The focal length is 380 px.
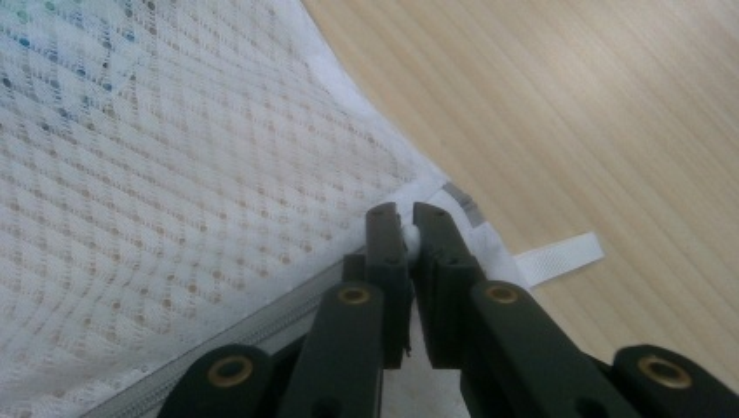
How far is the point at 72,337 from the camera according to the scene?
4.31 inches

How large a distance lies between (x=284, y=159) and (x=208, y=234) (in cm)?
3.6

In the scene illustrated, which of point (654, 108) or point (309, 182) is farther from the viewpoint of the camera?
point (654, 108)

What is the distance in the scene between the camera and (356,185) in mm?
134

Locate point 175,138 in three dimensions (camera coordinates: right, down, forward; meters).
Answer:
(-0.067, -0.024, 0.130)

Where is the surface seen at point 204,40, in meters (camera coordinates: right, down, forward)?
(-0.060, -0.061, 0.137)

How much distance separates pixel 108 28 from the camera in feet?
0.419

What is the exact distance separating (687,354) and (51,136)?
0.232m

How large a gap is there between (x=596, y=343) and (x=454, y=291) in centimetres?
9.1

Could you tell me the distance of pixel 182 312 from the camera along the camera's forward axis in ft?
0.347

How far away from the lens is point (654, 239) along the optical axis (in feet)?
0.476

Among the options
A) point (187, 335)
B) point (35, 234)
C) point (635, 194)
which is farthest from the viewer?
point (635, 194)

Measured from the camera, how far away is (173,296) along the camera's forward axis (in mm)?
117

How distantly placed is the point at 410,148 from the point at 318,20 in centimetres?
6.4

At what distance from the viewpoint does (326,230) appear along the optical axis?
0.407ft

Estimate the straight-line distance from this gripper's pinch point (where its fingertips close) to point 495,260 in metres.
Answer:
0.035

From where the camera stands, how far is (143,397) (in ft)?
0.300

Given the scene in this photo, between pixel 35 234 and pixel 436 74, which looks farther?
pixel 436 74

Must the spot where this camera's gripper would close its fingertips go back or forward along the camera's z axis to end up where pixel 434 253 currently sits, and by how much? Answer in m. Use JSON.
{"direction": "back", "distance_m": 0.034}

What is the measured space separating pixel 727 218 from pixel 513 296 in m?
0.144

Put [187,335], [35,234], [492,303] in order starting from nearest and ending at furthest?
1. [492,303]
2. [187,335]
3. [35,234]

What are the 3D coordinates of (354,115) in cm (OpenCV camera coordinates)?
(-0.5, -3.4, 14.0)

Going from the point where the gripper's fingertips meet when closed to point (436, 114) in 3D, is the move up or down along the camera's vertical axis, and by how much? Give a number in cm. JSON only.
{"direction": "up", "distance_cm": 4.3}

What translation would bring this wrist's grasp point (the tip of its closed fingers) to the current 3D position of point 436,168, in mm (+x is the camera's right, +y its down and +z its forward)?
(16, -22, 28)

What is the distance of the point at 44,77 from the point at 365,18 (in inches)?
4.53

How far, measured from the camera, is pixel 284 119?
5.38 inches

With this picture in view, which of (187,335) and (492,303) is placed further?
(187,335)
